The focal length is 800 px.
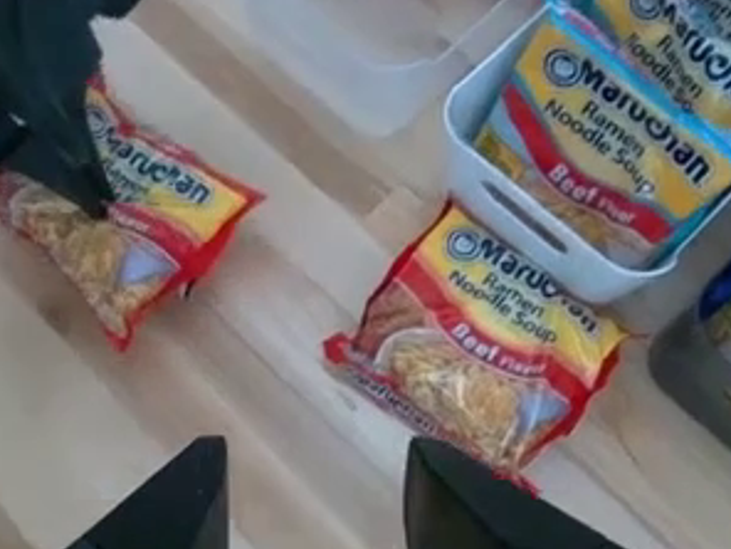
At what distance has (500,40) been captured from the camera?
541mm

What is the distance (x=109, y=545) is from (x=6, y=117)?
0.333 meters

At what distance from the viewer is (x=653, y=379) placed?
46.6 cm

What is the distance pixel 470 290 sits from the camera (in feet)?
1.475

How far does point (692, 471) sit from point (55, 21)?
389 millimetres

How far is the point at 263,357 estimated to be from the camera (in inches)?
18.05

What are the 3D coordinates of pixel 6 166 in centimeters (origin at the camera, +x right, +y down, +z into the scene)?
(-17.4, -5.3, 37.0)

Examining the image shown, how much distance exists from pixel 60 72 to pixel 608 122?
26.4 centimetres

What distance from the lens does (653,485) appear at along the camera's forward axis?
44.4 cm

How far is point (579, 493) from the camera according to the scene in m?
0.440

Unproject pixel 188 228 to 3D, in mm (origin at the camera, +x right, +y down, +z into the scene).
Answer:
(-98, -25, 432)

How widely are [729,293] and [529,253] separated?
99 millimetres

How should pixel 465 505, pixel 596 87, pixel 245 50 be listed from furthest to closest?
1. pixel 245 50
2. pixel 596 87
3. pixel 465 505

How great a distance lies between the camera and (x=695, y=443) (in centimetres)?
45.3

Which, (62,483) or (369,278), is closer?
(62,483)

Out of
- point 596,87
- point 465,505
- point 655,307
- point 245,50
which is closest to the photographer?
point 465,505

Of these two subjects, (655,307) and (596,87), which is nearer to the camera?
(596,87)

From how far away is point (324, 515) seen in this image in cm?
42.8

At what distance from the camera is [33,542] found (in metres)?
0.411

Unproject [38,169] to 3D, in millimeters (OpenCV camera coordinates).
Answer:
(-162, -52, 379)

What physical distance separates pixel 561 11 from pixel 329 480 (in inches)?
10.52

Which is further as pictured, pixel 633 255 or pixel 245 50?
pixel 245 50

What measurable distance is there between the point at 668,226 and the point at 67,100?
0.291 m
